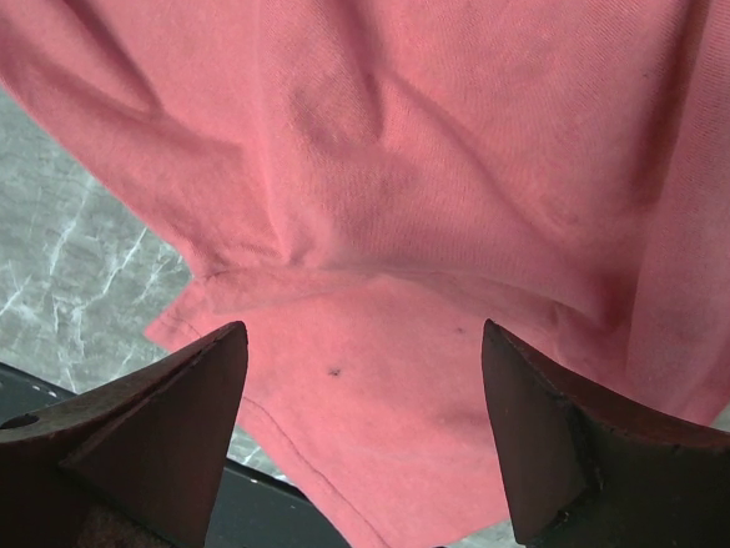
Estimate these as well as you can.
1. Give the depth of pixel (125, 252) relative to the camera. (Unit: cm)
Depth: 22.8 centimeters.
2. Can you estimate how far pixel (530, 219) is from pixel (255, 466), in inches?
Estimated: 8.0 inches.
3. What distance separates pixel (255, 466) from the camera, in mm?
Depth: 275 millimeters.
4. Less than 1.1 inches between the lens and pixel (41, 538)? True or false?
False
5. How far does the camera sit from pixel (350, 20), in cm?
It's 15.1 centimeters away.
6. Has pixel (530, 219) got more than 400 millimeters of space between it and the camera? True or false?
False
